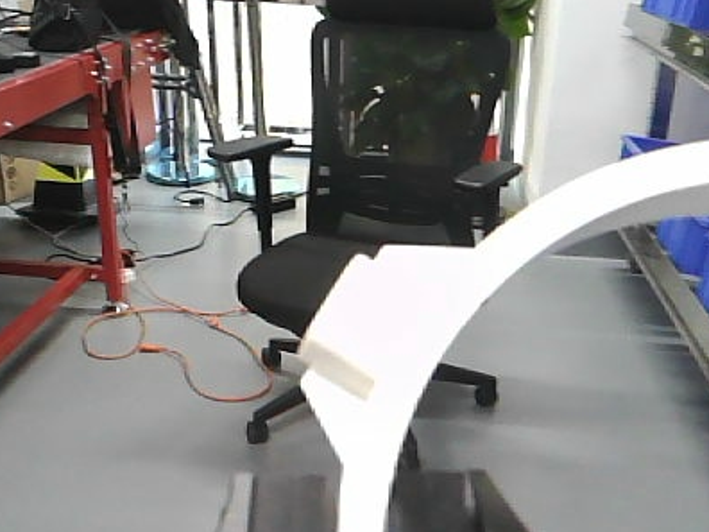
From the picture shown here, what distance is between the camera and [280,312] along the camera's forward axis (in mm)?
1910

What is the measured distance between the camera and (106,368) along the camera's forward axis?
8.184 ft

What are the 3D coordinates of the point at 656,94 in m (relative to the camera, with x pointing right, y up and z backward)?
(1.016, 0.577, -3.012)

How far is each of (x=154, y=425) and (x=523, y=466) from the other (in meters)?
0.911

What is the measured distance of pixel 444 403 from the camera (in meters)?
2.348

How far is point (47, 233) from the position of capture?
352.5cm

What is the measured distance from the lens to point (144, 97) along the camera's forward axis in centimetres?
286.7

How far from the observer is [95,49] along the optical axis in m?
2.554

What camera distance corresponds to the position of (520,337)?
271.2 centimetres

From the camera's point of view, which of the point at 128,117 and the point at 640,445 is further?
the point at 128,117

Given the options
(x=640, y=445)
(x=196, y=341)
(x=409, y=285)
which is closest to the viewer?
(x=409, y=285)

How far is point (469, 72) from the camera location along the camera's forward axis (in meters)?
2.173

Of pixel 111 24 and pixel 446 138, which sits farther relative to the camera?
pixel 111 24

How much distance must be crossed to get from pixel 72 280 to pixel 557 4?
182.1 cm

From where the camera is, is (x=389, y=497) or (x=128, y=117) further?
(x=128, y=117)

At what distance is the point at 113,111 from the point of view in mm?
2646

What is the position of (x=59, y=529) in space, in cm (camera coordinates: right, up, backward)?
(-61.0, -54.8, -184.1)

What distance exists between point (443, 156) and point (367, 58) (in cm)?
30.5

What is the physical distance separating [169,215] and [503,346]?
1681 mm

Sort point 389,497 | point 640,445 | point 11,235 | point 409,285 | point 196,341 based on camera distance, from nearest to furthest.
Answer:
point 389,497, point 409,285, point 640,445, point 196,341, point 11,235

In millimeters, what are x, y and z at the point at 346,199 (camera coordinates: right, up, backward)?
(-18, 172, -2311)

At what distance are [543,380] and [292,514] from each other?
96.25 inches
